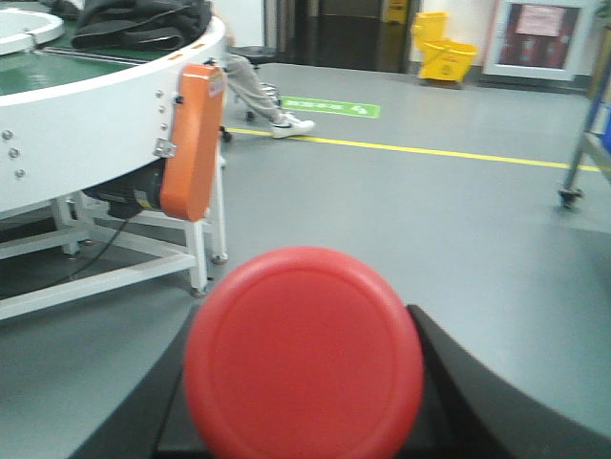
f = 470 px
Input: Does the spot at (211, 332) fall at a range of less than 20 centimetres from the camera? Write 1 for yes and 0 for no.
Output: 1
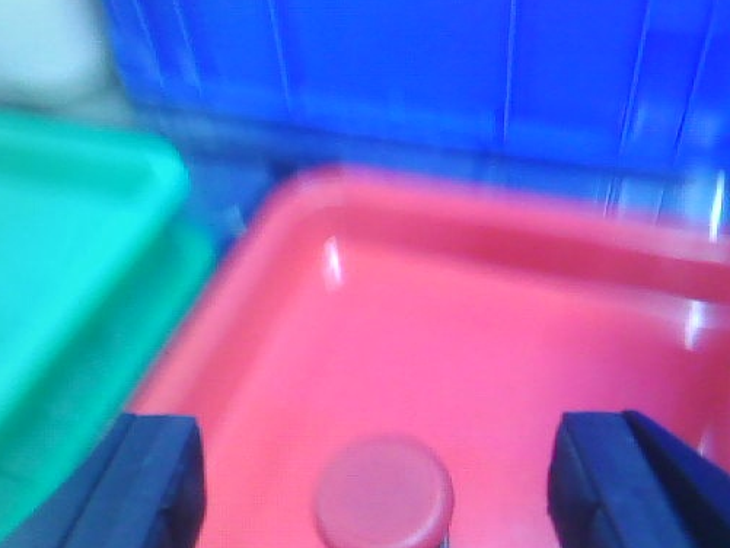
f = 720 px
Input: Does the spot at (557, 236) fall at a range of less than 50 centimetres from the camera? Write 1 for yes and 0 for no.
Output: 1
